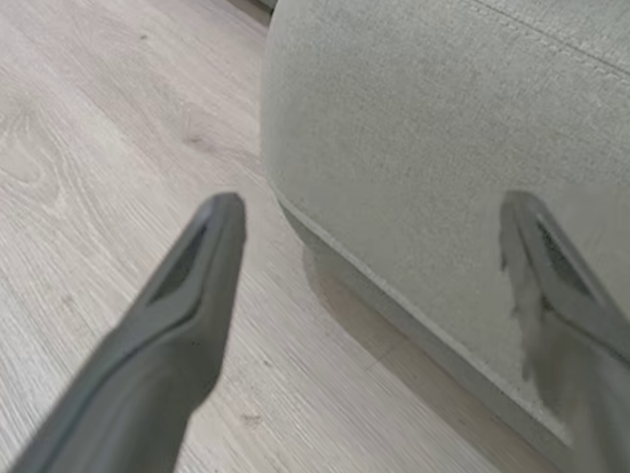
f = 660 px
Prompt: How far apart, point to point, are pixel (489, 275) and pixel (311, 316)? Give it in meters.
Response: Roughly 0.247 m.

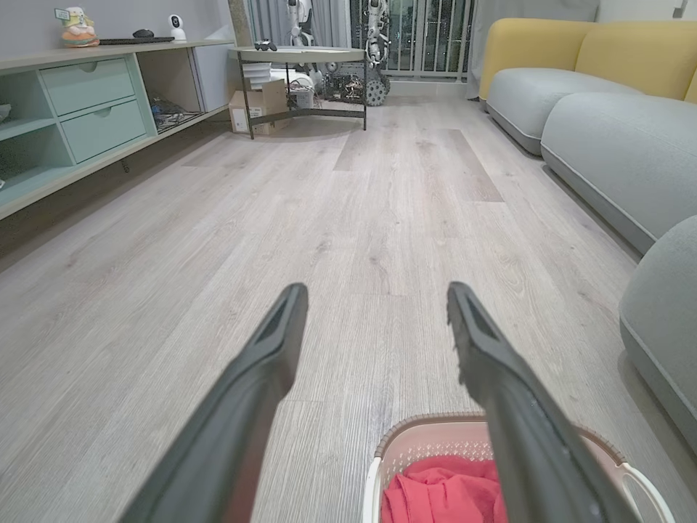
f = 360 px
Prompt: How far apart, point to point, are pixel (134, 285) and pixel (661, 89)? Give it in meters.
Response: Roughly 2.358 m.

